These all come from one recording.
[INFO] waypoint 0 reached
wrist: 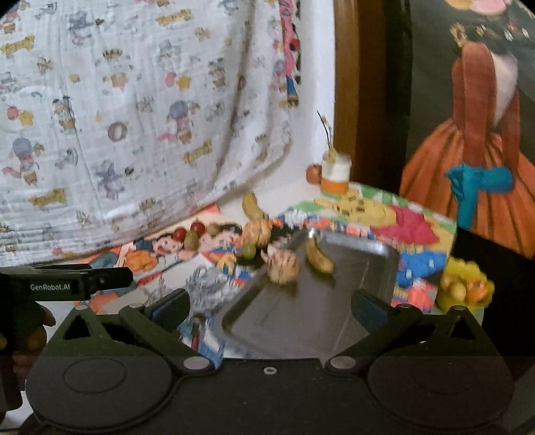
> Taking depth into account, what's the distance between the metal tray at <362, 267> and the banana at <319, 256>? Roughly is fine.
About 3 in
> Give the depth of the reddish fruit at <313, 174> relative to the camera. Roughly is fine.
About 28 in
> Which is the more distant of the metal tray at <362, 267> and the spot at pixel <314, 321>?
The metal tray at <362, 267>
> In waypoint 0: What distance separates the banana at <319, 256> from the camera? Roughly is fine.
About 16 in
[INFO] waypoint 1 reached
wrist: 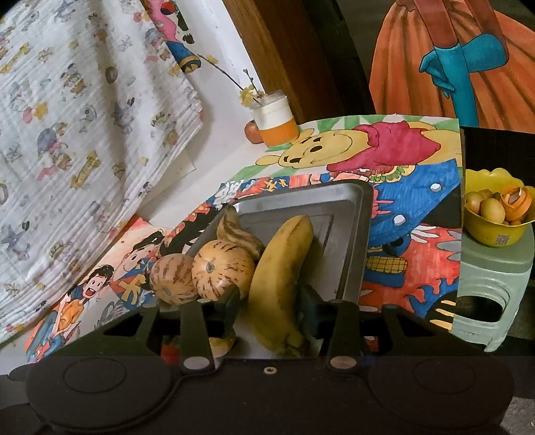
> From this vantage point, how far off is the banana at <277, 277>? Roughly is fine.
About 7 in
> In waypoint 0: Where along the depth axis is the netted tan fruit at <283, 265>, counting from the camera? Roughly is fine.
About 14 in
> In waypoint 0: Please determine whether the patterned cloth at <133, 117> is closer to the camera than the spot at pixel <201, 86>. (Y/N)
Y
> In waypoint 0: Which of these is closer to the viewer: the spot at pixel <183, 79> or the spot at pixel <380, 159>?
The spot at pixel <183, 79>
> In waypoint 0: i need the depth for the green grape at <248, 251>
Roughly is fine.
About 17 in
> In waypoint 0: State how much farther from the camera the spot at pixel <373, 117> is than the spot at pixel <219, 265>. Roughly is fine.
About 11 in
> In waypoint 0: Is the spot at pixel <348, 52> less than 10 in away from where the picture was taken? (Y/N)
N
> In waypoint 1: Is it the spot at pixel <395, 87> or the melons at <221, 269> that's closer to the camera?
The melons at <221, 269>
